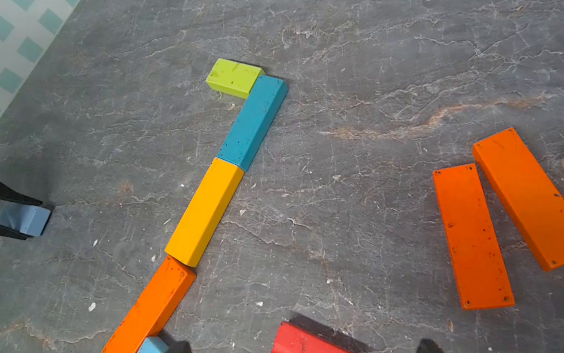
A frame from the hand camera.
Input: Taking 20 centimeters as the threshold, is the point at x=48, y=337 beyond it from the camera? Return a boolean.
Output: True
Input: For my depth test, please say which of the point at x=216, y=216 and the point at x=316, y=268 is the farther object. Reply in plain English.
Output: That would be the point at x=216, y=216.
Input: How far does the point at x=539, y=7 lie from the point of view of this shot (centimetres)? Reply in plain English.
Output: Looks like 27.3 centimeters.
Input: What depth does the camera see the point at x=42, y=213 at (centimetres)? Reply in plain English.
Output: About 39.6 centimeters from the camera.
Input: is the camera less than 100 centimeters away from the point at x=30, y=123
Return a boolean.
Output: True
